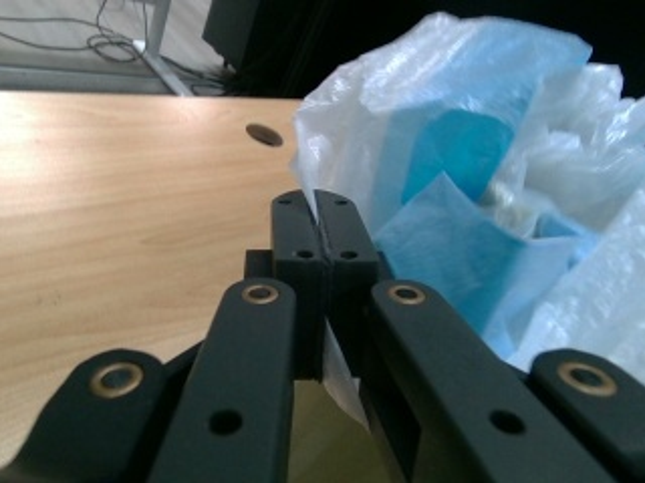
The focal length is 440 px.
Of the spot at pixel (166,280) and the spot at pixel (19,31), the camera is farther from the spot at pixel (19,31).
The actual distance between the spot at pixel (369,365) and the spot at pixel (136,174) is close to 34.2 centimeters.
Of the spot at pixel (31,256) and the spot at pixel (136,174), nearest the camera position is the spot at pixel (31,256).
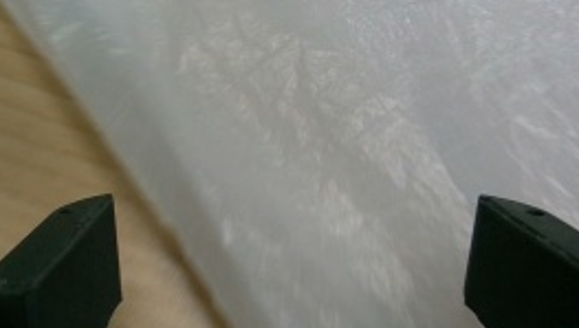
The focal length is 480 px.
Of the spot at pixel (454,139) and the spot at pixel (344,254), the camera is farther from the spot at pixel (454,139).
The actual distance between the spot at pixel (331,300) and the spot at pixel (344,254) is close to 1.3 centimeters.
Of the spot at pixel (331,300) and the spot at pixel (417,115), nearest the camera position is the spot at pixel (331,300).
